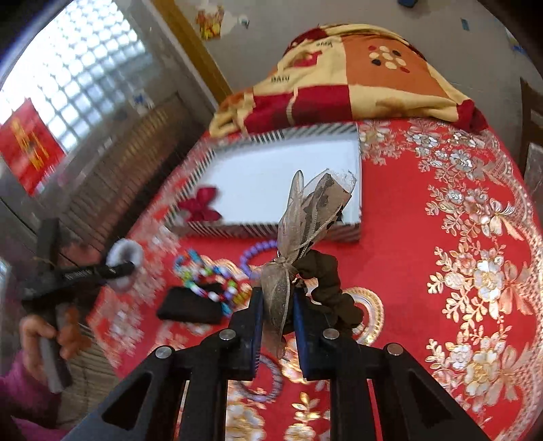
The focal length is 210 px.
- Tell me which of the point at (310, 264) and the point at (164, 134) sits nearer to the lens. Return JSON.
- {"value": "point at (310, 264)"}
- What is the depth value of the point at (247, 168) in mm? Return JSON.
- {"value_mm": 397}
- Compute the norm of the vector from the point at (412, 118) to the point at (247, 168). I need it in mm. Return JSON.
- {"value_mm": 378}
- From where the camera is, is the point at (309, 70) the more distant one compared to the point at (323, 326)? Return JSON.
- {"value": true}
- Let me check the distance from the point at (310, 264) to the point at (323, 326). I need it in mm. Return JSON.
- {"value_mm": 46}
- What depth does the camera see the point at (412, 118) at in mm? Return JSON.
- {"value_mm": 318}
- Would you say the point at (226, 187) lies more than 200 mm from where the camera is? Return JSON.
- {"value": true}
